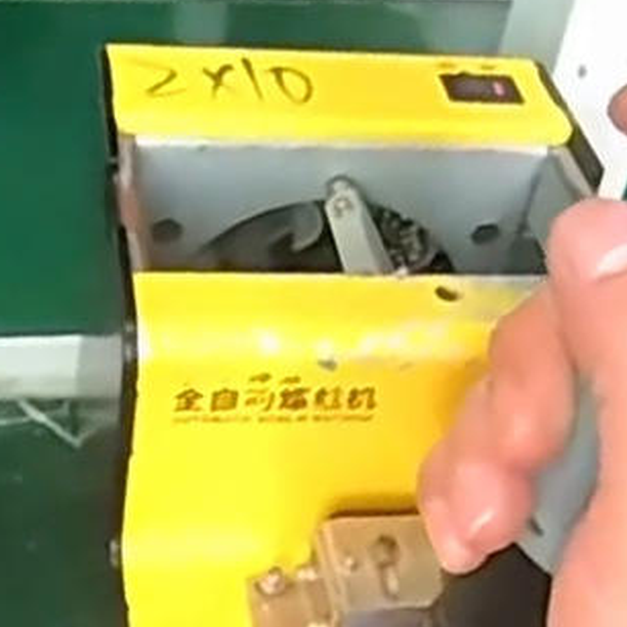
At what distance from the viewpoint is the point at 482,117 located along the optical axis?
1.174 ft

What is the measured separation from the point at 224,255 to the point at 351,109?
0.207 feet

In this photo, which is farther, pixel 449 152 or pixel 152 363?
pixel 449 152

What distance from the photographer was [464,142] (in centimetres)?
35.3

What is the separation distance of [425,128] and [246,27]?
2.480 feet

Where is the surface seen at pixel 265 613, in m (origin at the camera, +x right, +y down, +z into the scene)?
(-0.011, 0.068, 0.298)

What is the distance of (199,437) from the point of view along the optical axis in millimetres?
288

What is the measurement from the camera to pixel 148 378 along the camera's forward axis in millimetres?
274

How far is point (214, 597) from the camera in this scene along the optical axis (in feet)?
0.978

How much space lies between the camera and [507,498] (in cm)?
22.6

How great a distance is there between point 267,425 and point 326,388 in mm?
17

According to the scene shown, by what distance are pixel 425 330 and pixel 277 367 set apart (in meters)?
0.032

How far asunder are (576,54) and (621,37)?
0.045 ft

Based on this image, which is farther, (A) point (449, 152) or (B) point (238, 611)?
(A) point (449, 152)

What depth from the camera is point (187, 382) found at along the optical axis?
27.7cm

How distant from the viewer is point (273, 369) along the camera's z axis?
0.914 feet

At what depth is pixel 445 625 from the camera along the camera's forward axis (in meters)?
0.265

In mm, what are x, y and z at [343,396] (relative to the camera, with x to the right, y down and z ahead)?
(6, 18, 286)

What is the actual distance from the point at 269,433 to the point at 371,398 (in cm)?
2.4

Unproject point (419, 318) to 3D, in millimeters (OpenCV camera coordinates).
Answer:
(22, 1, 283)
